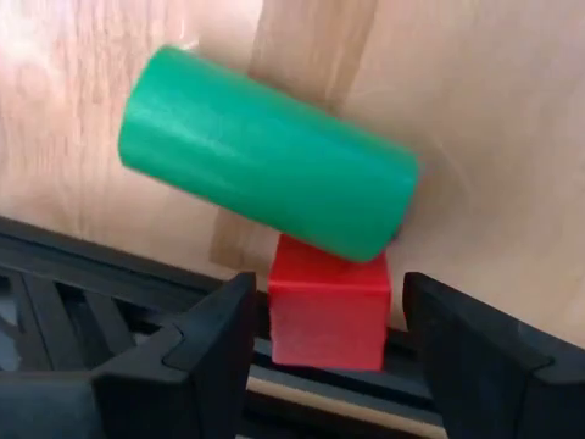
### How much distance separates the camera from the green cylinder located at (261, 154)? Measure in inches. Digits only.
3.0

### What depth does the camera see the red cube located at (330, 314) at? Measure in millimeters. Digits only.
96

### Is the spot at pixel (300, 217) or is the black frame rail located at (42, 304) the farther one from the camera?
black frame rail located at (42, 304)

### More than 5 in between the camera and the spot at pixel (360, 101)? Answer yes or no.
No

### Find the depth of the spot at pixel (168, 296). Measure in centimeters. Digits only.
11.7

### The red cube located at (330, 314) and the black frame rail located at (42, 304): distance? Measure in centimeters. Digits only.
7.8

